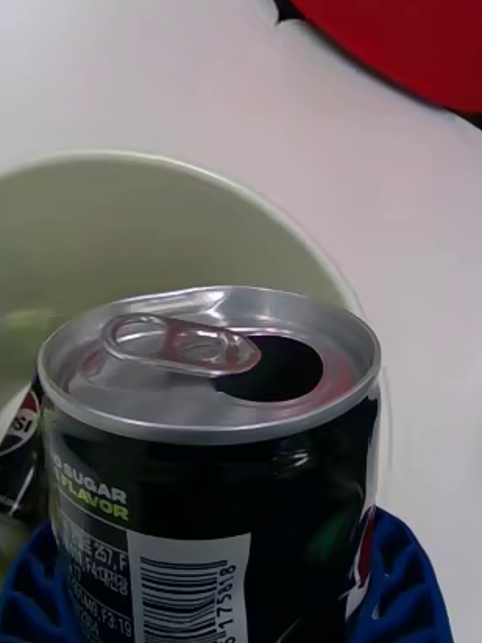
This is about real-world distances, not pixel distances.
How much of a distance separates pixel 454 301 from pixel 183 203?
1.181 feet

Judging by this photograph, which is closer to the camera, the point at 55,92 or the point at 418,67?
the point at 55,92

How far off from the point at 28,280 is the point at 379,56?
45.6 cm

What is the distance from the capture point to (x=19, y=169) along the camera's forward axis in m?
0.235

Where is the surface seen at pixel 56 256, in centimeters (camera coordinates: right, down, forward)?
(-8.8, -3.1, 29.1)

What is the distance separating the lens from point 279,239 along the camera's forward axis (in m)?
0.263

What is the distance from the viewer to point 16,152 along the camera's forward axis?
19.53 inches

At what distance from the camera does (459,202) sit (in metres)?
0.594

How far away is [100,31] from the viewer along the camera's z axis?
0.560 m

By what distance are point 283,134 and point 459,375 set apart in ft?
0.880

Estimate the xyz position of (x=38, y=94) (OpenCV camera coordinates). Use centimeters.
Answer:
(-17.4, -19.5, 52.1)

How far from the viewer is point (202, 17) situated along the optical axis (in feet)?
1.957

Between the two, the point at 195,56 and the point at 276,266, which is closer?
the point at 276,266

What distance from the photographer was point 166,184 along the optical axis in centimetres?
26.1

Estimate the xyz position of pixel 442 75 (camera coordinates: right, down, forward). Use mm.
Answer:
(194, -237, 591)

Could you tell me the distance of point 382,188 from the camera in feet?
1.894

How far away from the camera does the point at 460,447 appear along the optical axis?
50.4 cm

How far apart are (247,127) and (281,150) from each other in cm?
3.8

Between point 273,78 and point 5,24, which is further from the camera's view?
point 273,78

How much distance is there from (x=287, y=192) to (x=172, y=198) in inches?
11.69

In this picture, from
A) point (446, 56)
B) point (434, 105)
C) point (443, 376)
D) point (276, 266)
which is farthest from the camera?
point (434, 105)

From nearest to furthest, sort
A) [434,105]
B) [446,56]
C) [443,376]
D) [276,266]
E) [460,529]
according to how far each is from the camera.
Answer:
1. [276,266]
2. [460,529]
3. [443,376]
4. [446,56]
5. [434,105]

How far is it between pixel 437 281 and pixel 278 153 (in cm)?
18.5
